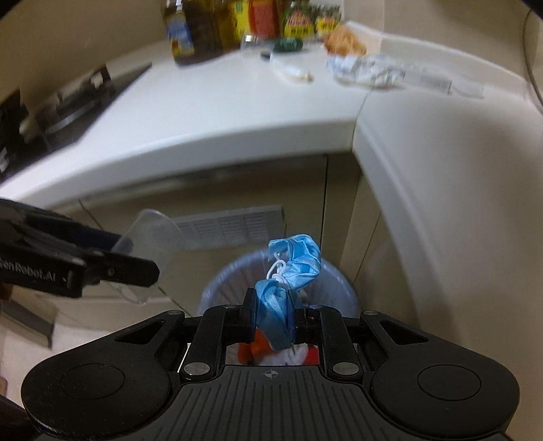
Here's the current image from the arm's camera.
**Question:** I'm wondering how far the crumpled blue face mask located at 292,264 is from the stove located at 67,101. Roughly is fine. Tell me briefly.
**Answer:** Roughly 610 mm in a straight line.

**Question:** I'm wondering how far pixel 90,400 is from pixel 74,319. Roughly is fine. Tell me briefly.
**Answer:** Roughly 1133 mm in a straight line.

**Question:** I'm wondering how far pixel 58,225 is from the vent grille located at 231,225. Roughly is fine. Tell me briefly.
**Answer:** Roughly 249 mm in a straight line.

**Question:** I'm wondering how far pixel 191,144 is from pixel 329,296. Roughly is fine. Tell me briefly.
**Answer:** Roughly 329 mm in a straight line.

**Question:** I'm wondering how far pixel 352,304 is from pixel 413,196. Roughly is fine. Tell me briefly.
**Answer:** Roughly 241 mm in a straight line.

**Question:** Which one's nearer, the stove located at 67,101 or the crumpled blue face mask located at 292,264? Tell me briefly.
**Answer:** The crumpled blue face mask is closer to the camera.

